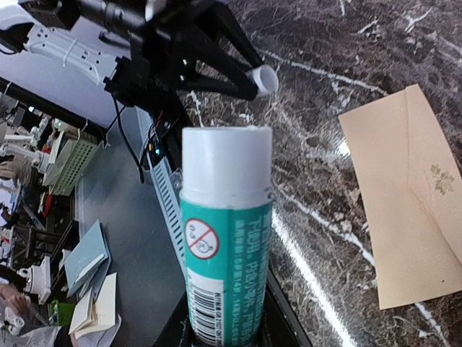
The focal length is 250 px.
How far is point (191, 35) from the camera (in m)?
0.16
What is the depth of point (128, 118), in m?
0.65
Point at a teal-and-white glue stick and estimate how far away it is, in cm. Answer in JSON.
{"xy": [227, 193], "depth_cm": 5.1}
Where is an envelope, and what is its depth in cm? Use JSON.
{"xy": [408, 175], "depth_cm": 19.8}
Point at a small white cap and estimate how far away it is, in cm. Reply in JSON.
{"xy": [227, 160], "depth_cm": 5.0}
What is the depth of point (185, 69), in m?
0.19
